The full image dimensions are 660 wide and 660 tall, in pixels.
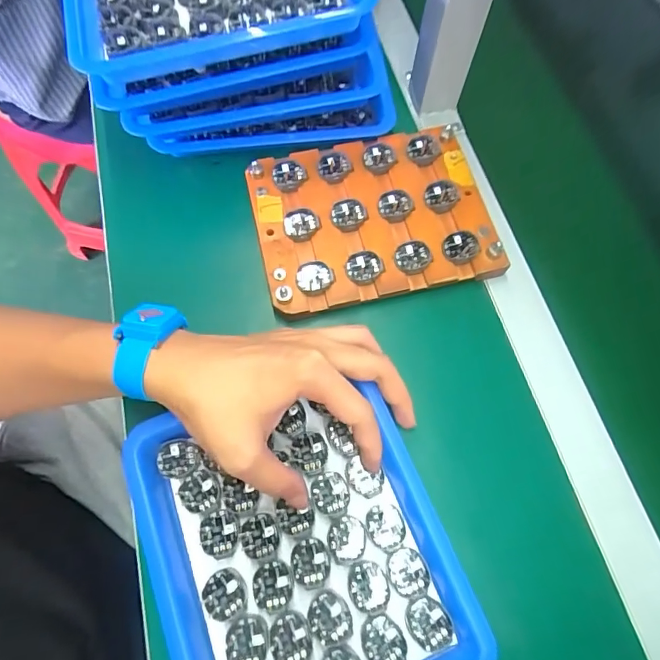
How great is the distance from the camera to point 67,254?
1290 millimetres

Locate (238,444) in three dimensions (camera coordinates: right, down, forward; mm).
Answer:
(-51, 64, 251)

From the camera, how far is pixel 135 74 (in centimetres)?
30.7

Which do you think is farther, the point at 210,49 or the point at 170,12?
the point at 170,12

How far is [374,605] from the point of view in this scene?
274 mm

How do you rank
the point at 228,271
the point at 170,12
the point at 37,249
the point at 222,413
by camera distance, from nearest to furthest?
the point at 222,413 → the point at 170,12 → the point at 228,271 → the point at 37,249

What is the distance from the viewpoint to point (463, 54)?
371 millimetres

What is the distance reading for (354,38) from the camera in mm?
337

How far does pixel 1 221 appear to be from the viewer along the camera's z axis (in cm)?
132.7

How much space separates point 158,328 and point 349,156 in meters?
0.221

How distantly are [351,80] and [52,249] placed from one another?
123.4cm

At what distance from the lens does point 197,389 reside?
0.835ft

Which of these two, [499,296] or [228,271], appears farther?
[228,271]

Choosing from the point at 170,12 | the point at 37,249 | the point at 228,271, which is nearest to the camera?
the point at 170,12

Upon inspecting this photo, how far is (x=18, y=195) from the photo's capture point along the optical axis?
1.328 m

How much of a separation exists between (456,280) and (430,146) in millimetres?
123

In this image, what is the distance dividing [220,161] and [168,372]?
23.6 centimetres

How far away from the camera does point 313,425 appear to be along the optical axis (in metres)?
0.318

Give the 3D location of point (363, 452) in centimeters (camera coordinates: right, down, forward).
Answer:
(2.1, 7.7, 28.2)

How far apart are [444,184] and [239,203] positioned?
0.681ft

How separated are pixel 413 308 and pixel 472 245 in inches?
2.62

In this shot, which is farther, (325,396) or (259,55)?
(259,55)

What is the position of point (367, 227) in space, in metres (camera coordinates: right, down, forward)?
(0.031, -0.083, 0.365)
